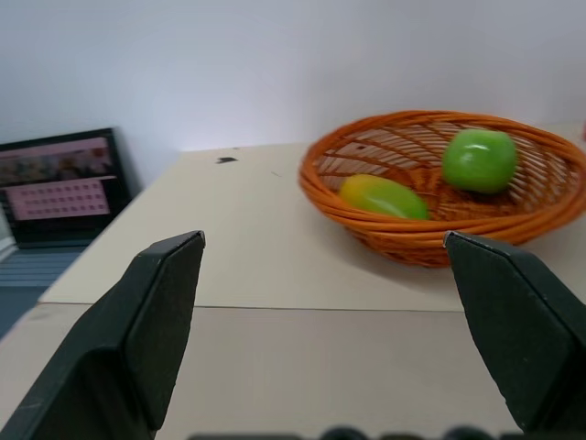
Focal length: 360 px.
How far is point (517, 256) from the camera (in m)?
0.076
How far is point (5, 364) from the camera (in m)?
0.312
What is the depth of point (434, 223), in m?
0.276
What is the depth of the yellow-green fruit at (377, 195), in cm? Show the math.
Actual size: about 8.7 cm
Opposite edges: (340, 186), (427, 207)
Size in the image = sqrt((427 - 340)^2 + (207 - 186)^2) = 89 px
Depth = focal length * actual size / size in the image = 360 * 8.7 / 89 = 35.2 cm
